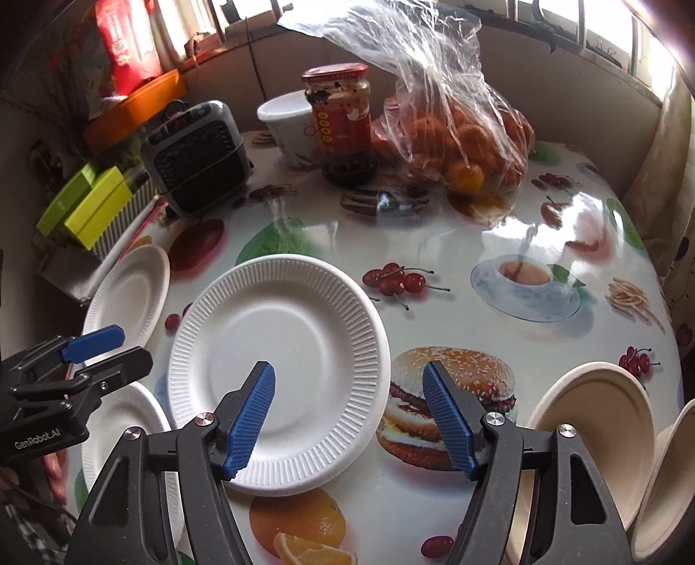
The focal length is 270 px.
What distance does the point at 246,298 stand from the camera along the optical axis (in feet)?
0.68

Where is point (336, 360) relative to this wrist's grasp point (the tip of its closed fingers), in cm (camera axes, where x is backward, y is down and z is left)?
(-4.8, 0.7, 0.8)

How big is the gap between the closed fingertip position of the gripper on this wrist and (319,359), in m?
0.06

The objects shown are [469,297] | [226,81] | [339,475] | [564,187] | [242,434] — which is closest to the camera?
[242,434]

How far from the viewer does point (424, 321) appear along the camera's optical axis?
0.614ft

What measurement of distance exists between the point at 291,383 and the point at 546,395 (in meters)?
0.16

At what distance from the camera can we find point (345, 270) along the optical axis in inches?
8.72

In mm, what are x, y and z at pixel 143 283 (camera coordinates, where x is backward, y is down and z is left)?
(-249, -14, 240)

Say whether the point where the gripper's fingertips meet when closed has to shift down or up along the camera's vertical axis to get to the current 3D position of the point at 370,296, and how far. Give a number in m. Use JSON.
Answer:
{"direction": "up", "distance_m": 0.036}

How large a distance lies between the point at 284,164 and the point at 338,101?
16.0 cm

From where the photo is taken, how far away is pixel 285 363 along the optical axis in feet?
0.60

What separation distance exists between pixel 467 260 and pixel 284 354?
0.17 meters

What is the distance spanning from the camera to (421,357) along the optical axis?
0.569ft

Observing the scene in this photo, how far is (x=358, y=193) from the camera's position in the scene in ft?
0.91

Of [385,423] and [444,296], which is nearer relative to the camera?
[385,423]

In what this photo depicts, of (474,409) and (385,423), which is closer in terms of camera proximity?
(474,409)

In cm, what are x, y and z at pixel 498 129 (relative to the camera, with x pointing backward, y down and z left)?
(-21.1, -17.7, -16.2)

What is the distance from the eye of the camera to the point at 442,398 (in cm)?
9.1

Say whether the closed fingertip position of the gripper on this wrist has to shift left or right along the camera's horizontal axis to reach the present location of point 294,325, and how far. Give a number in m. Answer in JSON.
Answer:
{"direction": "left", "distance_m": 0.039}

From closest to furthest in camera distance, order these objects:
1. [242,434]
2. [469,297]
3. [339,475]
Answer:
[242,434] < [339,475] < [469,297]

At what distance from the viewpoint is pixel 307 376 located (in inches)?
7.00

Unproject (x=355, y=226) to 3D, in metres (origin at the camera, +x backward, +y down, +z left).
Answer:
(-0.247, -0.065, -0.008)

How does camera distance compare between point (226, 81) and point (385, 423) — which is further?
point (226, 81)

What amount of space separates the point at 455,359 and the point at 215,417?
0.494ft

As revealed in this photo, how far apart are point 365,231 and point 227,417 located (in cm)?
20.2

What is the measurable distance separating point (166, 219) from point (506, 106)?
0.49 m

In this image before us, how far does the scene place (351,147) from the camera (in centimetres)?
24.6
